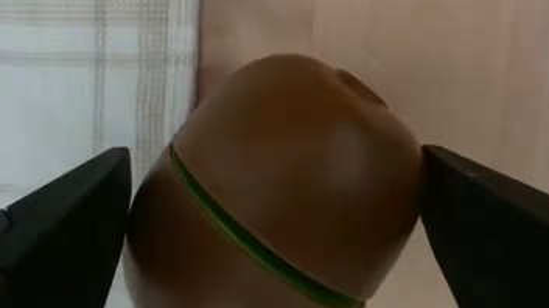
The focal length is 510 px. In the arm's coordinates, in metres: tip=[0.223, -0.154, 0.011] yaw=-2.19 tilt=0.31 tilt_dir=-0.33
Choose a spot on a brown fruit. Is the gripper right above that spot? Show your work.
Brown fruit: at (276, 207)
Going straight down, the gripper lands at: (262, 170)
Error right in the image: about 0.002 m
Error up in the image: about 0.000 m
Image right, in the arm's axes = (cos(yaw), sin(yaw)) = (cos(-2.19), sin(-2.19)) = (-0.580, -0.814)
Image up, in the arm's axes = (-sin(yaw), cos(yaw)) = (0.814, -0.580)
Move = error right * image right + error up * image up = 0.002 * (-0.580, -0.814) + 0.000 * (0.814, -0.580) = (-0.001, -0.002) m
Target = tip + move = (0.223, -0.154) + (-0.001, -0.002) = (0.222, -0.156) m
Length of the move = sqrt((-0.001)^2 + (-0.002)^2) = 0.002 m
Lined up (within 0.02 m)? 0.002 < 0.02, so yes
